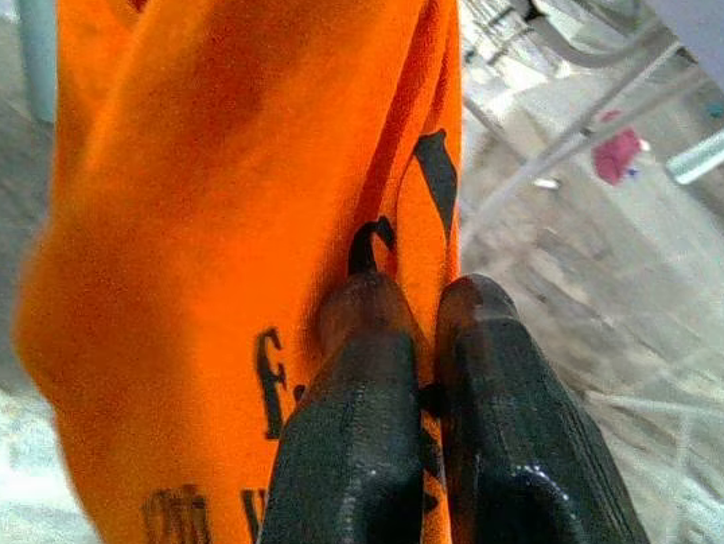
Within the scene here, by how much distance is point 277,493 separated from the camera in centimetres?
5.9

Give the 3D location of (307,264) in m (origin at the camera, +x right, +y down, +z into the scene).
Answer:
(-0.010, -0.001, 0.106)

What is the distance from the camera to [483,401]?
0.207 ft

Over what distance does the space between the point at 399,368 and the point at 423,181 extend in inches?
1.61

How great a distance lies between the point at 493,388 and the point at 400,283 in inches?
1.29

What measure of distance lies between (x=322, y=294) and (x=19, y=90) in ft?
3.27

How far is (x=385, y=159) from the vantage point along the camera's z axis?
0.329 ft

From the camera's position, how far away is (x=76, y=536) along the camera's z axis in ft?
2.25

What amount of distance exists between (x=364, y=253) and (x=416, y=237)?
0.46 inches

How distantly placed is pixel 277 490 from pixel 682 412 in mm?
1097

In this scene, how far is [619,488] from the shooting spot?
0.204ft

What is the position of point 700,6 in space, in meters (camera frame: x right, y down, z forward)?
(0.224, -0.176, 0.357)

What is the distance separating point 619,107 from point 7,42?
0.99m

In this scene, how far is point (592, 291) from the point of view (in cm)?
121.3

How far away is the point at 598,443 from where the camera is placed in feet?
0.21

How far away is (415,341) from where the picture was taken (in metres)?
0.08

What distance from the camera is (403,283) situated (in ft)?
0.31

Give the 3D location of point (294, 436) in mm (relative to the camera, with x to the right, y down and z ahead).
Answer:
(-8, 19, 62)
